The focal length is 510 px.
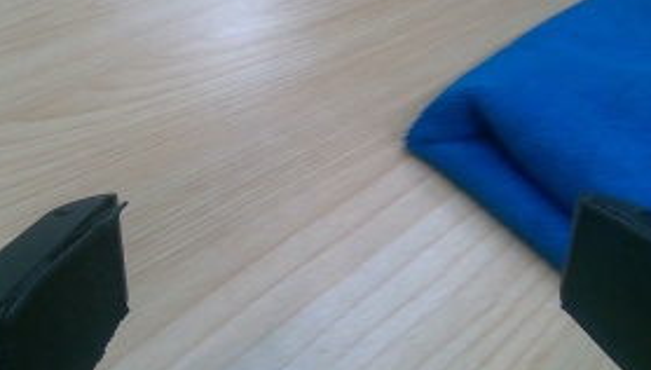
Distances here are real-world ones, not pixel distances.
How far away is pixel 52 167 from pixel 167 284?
0.063m

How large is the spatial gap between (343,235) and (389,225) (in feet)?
0.054

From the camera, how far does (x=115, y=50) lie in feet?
0.688

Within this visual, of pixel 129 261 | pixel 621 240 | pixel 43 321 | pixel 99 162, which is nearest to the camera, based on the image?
pixel 43 321

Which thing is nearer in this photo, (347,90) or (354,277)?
(354,277)

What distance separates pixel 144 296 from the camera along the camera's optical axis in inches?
5.72

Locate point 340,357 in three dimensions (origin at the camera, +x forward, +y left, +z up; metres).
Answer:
(0.142, -0.004, -0.048)

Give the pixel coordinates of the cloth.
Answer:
(635,106)

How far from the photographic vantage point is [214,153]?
181mm

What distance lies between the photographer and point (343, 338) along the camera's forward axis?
14.5 cm

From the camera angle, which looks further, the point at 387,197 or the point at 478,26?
the point at 478,26

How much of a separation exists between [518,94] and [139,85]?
141 millimetres

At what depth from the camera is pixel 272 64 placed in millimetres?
215

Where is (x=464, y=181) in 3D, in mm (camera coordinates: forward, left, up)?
(181, -48, 1)

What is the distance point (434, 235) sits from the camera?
0.560 feet

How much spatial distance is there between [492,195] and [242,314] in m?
0.093

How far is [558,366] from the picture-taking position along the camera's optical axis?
148 millimetres

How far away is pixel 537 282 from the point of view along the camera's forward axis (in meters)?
0.164
